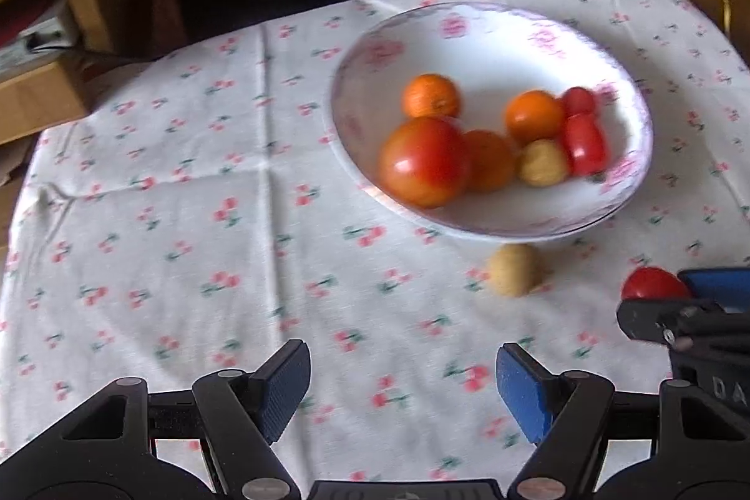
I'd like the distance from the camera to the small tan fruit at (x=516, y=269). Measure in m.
0.207
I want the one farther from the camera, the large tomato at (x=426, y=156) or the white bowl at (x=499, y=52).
white bowl
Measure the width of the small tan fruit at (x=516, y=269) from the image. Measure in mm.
27
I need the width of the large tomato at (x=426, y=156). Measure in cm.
4.1
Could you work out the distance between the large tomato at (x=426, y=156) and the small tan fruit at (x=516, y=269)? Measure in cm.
6.5
